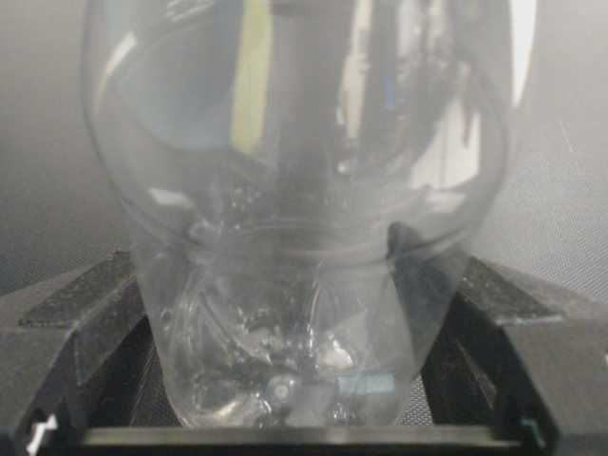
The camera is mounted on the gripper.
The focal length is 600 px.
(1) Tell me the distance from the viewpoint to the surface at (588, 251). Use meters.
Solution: 0.11
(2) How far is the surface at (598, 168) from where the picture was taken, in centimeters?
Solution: 11
